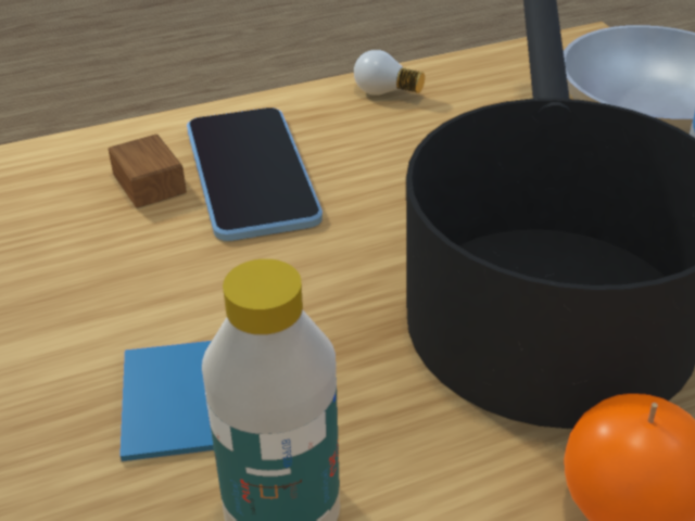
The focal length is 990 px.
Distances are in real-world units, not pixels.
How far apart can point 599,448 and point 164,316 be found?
26.4 centimetres

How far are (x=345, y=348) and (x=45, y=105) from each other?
1.598 m

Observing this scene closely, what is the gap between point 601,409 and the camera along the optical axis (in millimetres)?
438

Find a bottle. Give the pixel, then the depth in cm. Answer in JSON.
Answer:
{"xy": [273, 401], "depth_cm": 38.5}

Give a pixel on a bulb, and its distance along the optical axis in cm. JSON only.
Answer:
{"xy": [386, 74], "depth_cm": 74.2}

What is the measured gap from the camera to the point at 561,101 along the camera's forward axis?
0.567 meters

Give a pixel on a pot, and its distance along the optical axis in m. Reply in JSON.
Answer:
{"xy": [564, 225], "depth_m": 0.618}

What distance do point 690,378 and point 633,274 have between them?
84 millimetres

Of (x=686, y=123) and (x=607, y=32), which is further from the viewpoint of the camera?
(x=607, y=32)

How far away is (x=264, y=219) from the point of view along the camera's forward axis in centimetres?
62.8

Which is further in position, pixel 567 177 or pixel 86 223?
pixel 86 223

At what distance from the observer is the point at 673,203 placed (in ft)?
1.839

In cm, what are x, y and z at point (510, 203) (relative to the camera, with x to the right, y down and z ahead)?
(10.1, -3.5, 60.9)

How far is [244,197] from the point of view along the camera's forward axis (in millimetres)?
647

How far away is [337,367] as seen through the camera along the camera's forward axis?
1.760ft

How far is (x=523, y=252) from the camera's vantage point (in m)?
0.605

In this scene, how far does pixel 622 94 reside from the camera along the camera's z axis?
75.3cm

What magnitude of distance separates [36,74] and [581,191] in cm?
171.9

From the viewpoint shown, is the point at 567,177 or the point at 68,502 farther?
the point at 567,177

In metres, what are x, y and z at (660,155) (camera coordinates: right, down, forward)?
(0.177, -0.059, 0.556)

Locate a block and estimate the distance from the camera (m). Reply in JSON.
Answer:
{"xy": [147, 170], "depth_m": 0.644}
